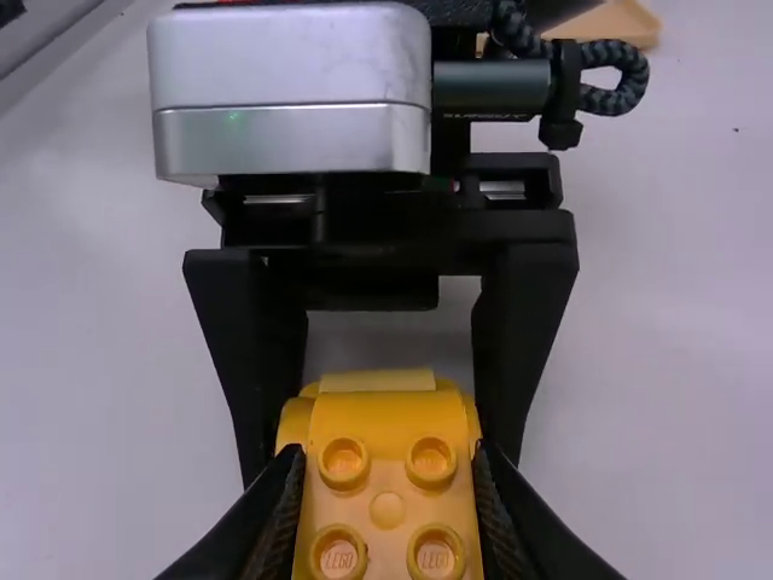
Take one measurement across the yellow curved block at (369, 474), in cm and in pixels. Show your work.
Physical span ≈ 3.2 cm
Endpoints: (304, 476), (473, 473)
Apparent span = sqrt((473 - 304)^2 + (476 - 473)^2) = 169 px
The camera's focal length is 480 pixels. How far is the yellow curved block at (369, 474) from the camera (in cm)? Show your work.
Distance = focal length * physical span / apparent span = 480 * 3.2 / 169 = 9.1 cm
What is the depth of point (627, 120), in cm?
30.5
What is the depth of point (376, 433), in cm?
9.4
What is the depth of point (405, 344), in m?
0.187
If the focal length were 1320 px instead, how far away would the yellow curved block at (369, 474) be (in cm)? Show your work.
Distance = focal length * physical span / apparent span = 1320 * 3.2 / 169 = 25.0 cm
